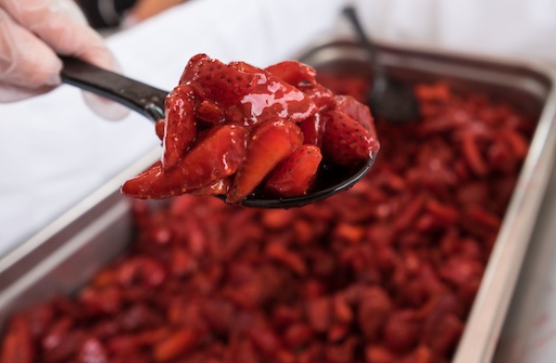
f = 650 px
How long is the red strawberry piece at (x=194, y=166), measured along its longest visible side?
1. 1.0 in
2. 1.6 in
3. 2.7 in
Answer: 2
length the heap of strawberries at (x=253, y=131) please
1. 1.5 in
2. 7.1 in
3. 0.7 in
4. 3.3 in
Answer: 4
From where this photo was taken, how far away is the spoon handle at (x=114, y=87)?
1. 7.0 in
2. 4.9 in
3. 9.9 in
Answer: 3
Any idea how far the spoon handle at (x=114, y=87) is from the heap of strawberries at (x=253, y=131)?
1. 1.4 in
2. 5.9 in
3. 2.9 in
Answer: 3
